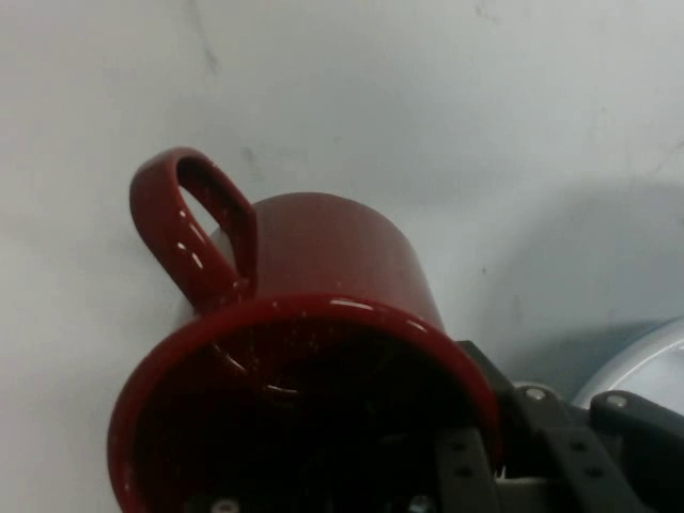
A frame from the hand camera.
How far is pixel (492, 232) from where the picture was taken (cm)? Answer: around 27.4 centimetres
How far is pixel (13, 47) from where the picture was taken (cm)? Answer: around 28.4 centimetres
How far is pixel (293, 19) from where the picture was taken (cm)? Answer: around 26.8 centimetres
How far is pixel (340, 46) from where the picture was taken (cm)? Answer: around 26.8 centimetres
